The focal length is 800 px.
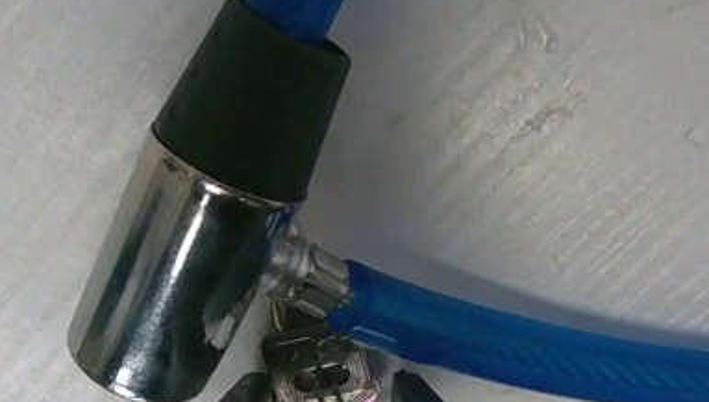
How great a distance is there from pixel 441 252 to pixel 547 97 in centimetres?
3.1

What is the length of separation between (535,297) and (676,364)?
0.028 meters

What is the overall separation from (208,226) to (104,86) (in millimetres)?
33

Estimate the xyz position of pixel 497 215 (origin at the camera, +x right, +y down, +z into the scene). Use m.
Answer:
(0.024, 0.003, 0.138)

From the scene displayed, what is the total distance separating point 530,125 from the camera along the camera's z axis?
0.433 ft

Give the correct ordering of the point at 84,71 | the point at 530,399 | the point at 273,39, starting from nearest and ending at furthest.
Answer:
the point at 273,39, the point at 84,71, the point at 530,399

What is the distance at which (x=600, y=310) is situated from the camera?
145 mm

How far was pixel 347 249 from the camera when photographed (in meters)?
0.139

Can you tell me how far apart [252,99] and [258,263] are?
25mm

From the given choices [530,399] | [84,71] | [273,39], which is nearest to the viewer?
[273,39]

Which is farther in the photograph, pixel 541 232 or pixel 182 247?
pixel 541 232

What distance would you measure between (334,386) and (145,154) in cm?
5.3

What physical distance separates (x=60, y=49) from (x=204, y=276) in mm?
43

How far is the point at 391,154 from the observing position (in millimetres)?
133

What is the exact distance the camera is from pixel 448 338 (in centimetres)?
13.2

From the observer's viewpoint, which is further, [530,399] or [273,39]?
[530,399]

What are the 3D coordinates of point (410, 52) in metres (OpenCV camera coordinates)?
(0.009, -0.022, 0.127)

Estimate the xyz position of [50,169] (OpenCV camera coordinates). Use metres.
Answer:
(-0.050, -0.005, 0.133)

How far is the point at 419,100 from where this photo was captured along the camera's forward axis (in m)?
0.130

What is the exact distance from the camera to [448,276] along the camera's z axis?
142 mm

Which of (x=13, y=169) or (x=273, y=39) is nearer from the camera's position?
(x=273, y=39)

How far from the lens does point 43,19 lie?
124mm

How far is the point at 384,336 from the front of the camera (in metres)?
0.129
